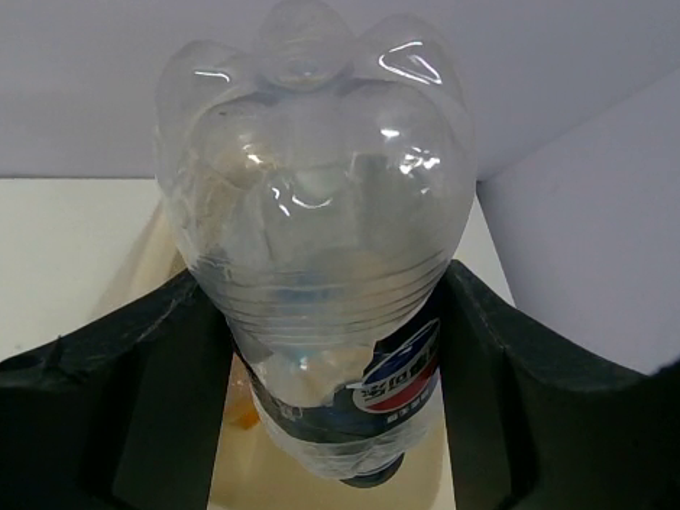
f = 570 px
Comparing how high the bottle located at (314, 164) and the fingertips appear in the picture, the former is higher.
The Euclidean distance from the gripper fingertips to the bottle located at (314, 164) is 4.4 cm.
